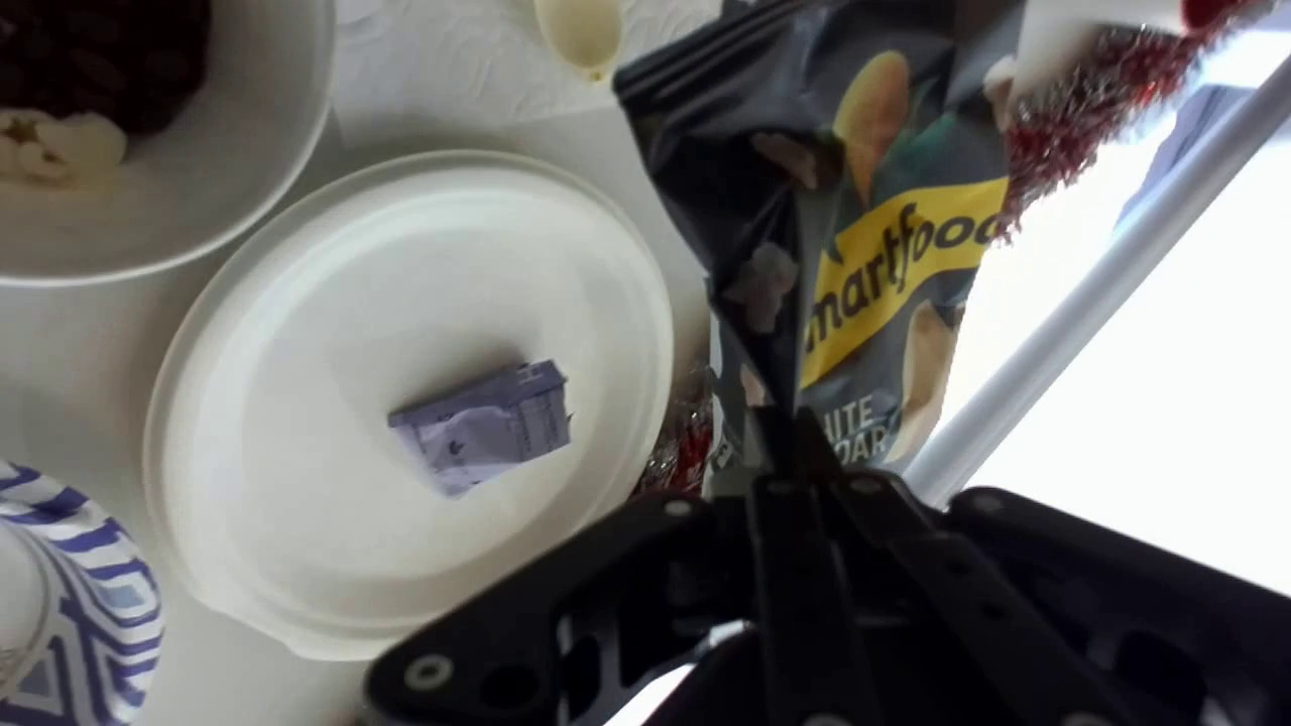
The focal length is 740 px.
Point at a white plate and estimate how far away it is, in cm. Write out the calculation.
Pixel: (459, 265)
Edges: (162, 536), (643, 241)
Size in pixels = sqrt((643 - 162)^2 + (536 - 241)^2) = 564 px
True size: about 21.3 cm
Depth = focal length * true size / size in pixels = 740 * 21.3 / 564 = 27.9 cm
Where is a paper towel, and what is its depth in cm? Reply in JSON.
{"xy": [446, 62], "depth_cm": 26.3}
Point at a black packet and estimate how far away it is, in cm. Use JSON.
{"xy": [813, 114], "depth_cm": 14.1}
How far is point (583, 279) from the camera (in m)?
0.335
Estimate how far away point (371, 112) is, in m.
0.253
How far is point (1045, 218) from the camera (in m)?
0.559
